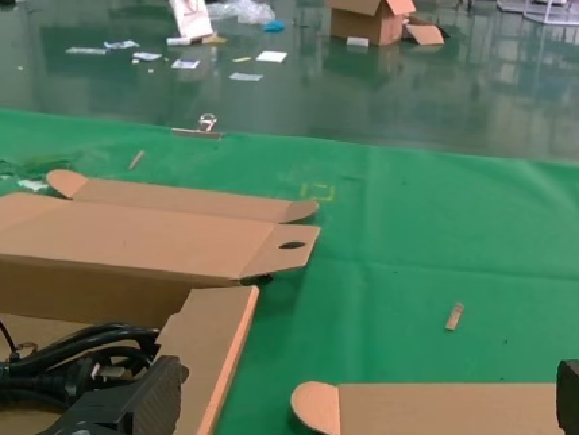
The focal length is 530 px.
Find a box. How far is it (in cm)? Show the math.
Position in the image: (371, 16)
Opposite edges: (331, 15), (402, 20)
Size in pixels = sqrt((402 - 331)^2 + (20 - 15)^2) = 71 px
True size ≈ 56.8 cm
Depth = focal length * true size / size in pixels = 530 * 56.8 / 71 = 424.0 cm
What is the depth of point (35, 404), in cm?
33.9
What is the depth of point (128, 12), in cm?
448.1
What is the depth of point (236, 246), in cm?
46.8
